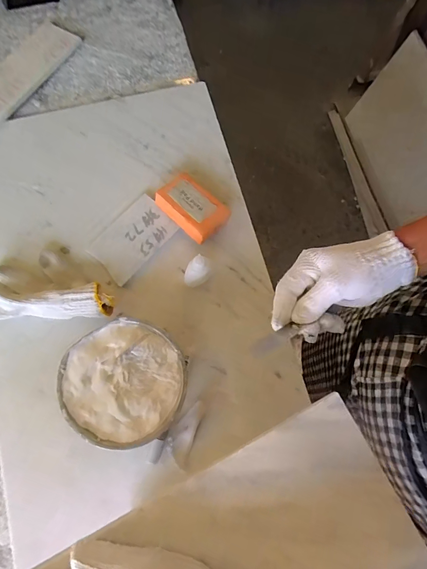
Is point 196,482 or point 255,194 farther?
point 255,194

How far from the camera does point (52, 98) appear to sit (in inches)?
22.59

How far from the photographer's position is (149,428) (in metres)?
0.405

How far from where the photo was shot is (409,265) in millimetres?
345

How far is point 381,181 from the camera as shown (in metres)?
1.348

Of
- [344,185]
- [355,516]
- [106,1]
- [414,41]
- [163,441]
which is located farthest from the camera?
[344,185]

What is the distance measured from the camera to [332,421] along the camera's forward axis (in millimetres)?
288

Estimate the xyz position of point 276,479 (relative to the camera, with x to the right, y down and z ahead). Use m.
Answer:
(0.050, 0.154, 0.276)

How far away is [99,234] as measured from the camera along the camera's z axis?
0.502 metres

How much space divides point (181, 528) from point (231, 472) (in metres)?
0.054

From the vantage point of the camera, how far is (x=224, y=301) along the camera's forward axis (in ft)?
1.611

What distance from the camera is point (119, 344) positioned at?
16.73 inches

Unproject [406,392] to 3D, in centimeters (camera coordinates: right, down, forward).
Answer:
(20.9, 11.7, 37.7)

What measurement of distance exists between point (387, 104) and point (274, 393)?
1235mm

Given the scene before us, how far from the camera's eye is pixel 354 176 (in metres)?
1.441

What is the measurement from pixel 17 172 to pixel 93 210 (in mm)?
136

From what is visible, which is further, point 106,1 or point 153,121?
point 106,1

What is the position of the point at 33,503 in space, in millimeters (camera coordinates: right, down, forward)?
(-219, 267, 426)

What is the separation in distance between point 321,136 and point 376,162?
0.257m

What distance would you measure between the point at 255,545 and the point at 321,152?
1463mm

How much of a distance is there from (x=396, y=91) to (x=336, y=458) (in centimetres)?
133.4

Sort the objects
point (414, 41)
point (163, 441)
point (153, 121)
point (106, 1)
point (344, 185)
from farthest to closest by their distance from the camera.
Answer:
point (344, 185), point (414, 41), point (106, 1), point (153, 121), point (163, 441)

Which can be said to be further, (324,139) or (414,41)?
(324,139)
